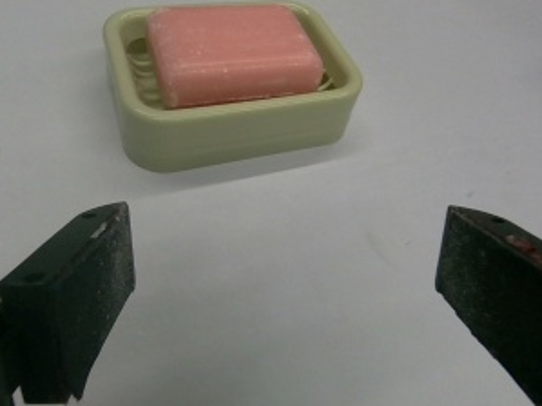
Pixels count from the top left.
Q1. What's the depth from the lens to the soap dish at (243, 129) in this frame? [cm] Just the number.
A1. 18.4

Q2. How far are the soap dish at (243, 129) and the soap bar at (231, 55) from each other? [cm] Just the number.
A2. 3.3

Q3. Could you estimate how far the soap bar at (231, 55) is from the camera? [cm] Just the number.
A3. 17.5

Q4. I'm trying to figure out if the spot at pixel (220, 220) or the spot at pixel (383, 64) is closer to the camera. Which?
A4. spot at pixel (220, 220)

